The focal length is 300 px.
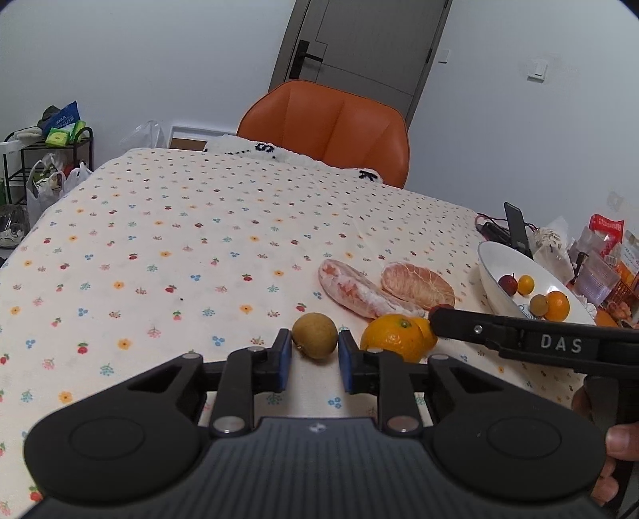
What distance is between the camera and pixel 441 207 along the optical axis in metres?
0.534

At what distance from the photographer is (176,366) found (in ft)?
0.292

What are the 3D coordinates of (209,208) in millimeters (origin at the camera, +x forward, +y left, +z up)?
(277, 107, 58)

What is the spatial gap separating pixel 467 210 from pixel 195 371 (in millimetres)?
648

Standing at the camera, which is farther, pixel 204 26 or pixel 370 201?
pixel 204 26

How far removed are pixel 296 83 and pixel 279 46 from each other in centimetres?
80.9

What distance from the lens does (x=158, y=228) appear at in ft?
0.740

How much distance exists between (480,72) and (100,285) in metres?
1.631

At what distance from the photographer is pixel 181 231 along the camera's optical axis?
0.763ft

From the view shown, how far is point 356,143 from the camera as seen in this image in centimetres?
76.7

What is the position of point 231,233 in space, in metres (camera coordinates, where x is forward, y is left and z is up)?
(0.253, 0.075, 0.029)

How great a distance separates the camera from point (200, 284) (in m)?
0.189

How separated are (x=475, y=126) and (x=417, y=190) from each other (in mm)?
524

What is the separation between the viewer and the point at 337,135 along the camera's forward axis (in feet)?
2.575

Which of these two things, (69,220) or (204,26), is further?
(204,26)

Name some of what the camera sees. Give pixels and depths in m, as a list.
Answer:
- tablecloth [200,240]: 0.230 m
- brown kiwi [314,336]: 0.155 m

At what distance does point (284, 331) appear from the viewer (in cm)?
15.0

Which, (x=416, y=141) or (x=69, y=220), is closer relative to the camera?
(x=69, y=220)
